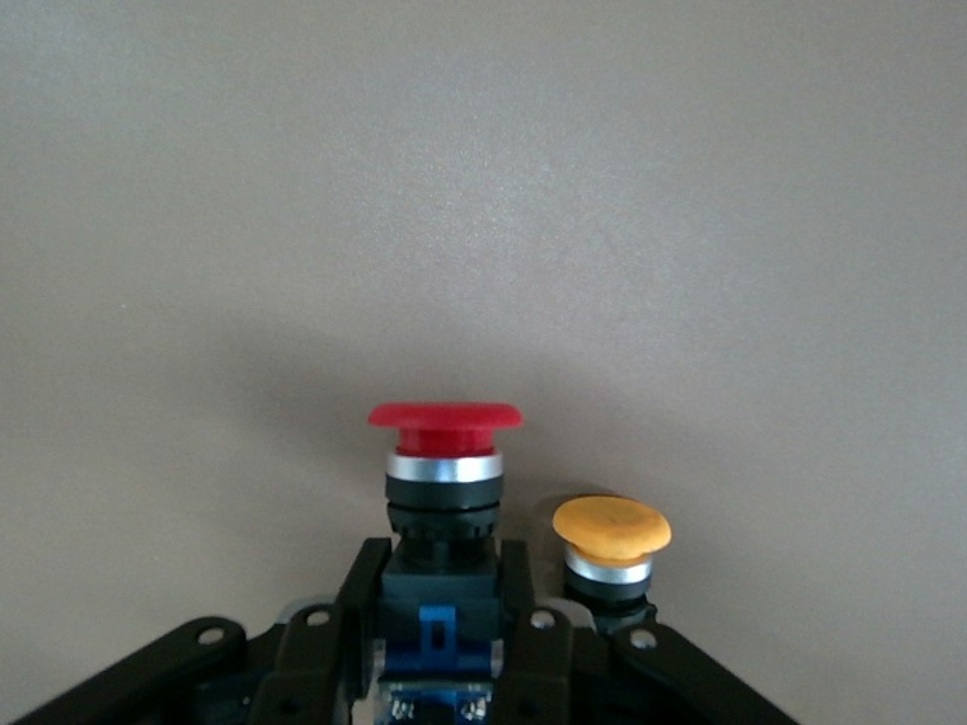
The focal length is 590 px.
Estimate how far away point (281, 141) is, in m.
0.207
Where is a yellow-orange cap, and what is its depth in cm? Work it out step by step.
Pixel: (615, 529)
Opposite edges: (555, 530), (670, 530)
Apparent size = 670 - 555 = 115 px
Actual size ≈ 3.7 cm
Distance = focal length · actual size / apparent size = 590 · 3.7 / 115 = 19.0 cm
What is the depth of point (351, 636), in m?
0.121
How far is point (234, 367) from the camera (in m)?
0.215
